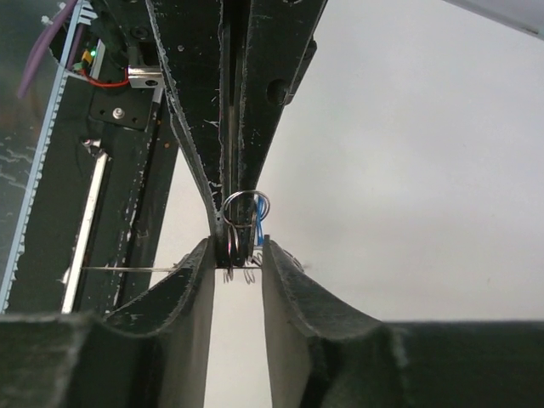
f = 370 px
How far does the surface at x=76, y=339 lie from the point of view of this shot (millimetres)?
30 millimetres
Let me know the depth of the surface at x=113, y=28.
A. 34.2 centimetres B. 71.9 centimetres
A. 34.2 centimetres
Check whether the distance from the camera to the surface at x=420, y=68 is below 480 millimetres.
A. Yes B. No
B. No
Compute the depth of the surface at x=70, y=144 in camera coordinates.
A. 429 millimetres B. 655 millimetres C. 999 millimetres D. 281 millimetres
A. 429 millimetres
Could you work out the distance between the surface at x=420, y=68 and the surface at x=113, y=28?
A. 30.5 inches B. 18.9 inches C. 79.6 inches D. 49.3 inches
B. 18.9 inches
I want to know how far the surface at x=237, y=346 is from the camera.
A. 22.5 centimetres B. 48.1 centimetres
B. 48.1 centimetres
